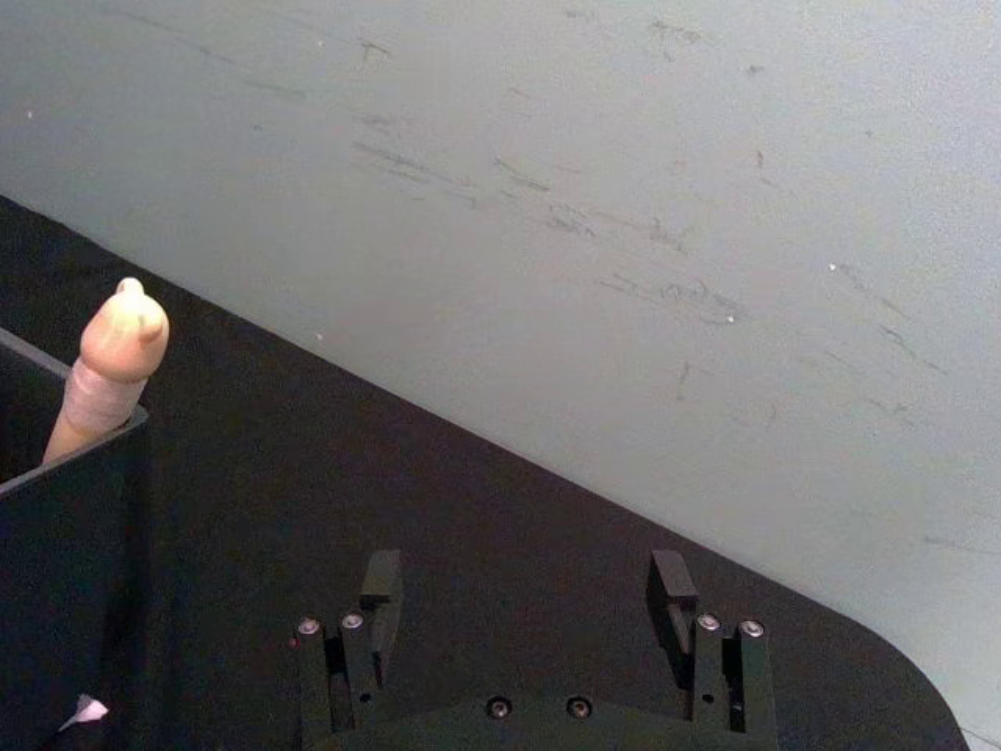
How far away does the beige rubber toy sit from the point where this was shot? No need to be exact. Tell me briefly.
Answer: Maybe 0.14 m.
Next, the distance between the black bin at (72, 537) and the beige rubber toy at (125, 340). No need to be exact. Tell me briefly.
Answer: Approximately 0.06 m.
